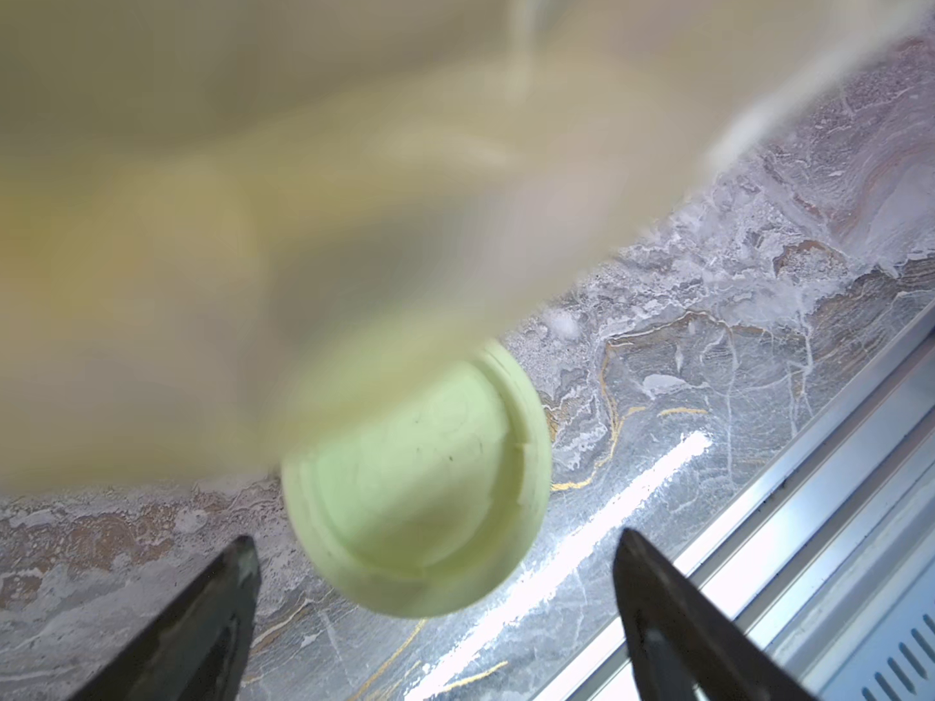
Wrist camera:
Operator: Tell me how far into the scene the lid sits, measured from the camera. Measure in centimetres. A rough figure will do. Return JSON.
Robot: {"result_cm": 13}
